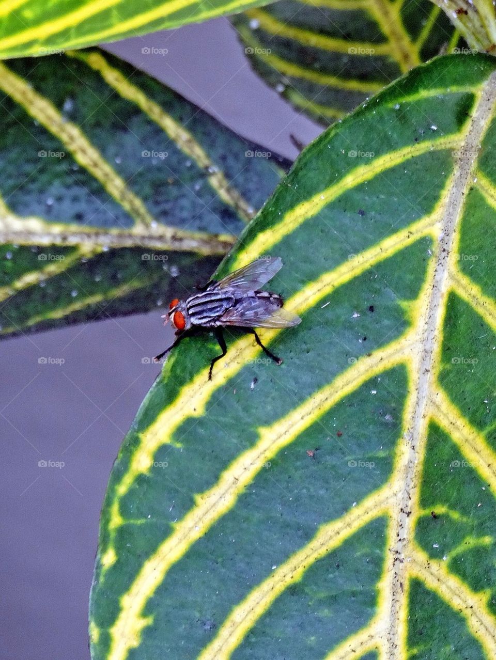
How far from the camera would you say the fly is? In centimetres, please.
9.9
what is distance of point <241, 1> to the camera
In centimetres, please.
7.4
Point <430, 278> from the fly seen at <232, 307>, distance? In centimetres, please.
2.5
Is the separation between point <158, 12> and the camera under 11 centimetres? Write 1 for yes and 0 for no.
1
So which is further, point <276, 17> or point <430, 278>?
point <276, 17>
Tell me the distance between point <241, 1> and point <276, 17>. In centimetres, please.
3.1
